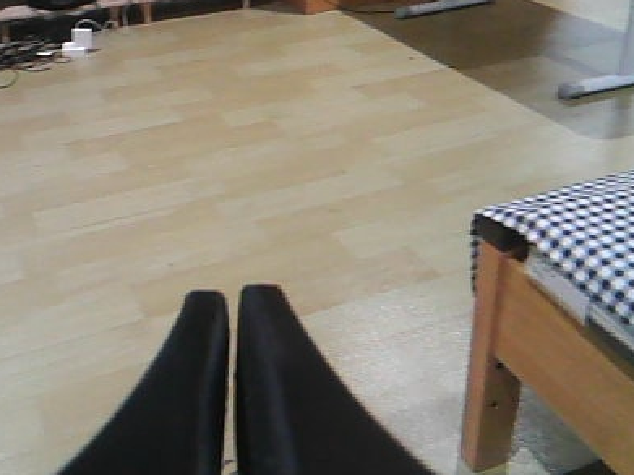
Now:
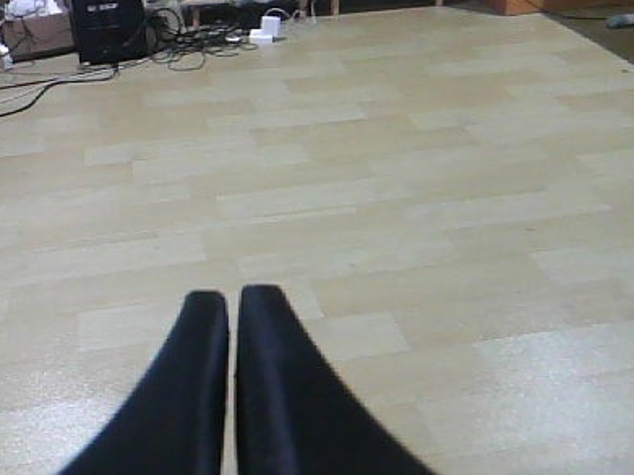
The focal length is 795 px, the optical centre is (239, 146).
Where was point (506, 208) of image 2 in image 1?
[311, 193]
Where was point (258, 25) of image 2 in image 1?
[70, 37]
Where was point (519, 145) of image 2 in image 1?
[322, 133]
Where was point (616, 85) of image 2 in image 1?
[405, 71]
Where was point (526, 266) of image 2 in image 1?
[330, 245]
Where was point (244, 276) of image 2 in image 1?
[61, 290]
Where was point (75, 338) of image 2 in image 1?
out of view
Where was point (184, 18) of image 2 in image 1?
out of view
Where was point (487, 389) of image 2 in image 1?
hidden
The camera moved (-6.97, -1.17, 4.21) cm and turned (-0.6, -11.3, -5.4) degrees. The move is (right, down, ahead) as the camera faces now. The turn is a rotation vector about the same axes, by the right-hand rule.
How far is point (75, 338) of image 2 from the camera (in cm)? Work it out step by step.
In image 1: out of view, so can't triangulate
Depth ≈ 151.5 cm
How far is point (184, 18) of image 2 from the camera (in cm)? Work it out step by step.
In image 1: out of view, so can't triangulate
Depth ≈ 330.6 cm
